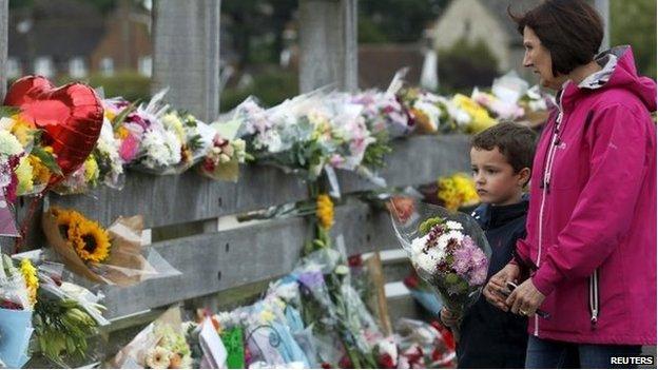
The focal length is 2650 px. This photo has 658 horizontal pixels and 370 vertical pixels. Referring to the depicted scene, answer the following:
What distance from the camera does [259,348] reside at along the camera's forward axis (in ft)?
38.7

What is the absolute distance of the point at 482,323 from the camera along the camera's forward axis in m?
9.67

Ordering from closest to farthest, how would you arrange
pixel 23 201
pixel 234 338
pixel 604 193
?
pixel 604 193 → pixel 23 201 → pixel 234 338

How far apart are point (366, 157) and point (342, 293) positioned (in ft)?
3.49

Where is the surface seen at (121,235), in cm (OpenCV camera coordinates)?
(-78, 19, 1004)

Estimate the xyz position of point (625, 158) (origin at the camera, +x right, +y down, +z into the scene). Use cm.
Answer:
(88, -8, 786)

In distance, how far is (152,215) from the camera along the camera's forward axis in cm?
1100

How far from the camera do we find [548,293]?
8028 millimetres

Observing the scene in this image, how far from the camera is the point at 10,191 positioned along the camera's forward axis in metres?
8.45

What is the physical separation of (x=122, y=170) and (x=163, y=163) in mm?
415

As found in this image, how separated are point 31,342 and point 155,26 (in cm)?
338

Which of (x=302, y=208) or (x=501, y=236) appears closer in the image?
(x=501, y=236)

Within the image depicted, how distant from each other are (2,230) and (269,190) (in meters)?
4.54

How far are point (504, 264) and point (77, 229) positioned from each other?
5.16 ft

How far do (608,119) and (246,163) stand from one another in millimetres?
4635

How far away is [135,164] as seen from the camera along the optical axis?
1062 centimetres

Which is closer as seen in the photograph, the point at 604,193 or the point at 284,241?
the point at 604,193

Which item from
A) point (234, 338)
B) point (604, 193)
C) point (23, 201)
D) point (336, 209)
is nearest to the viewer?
point (604, 193)

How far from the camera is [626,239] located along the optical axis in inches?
316

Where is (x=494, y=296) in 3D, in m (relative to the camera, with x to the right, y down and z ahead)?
(0.52, 0.35, 8.41)

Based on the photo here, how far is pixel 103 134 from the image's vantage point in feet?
32.4

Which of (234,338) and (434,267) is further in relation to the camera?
(234,338)

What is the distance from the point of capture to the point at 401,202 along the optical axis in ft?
29.4
